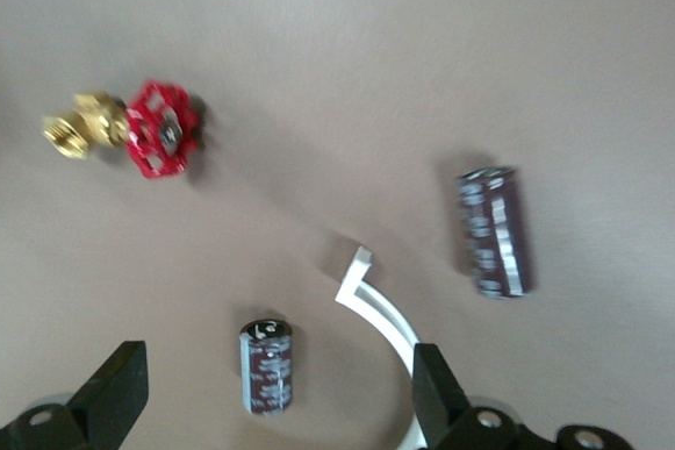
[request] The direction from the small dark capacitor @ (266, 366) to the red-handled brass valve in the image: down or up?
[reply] up
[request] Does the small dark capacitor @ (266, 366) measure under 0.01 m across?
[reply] no
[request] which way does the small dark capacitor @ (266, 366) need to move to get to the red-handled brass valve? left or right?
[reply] left
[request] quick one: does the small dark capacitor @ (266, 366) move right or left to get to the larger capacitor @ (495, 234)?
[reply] right
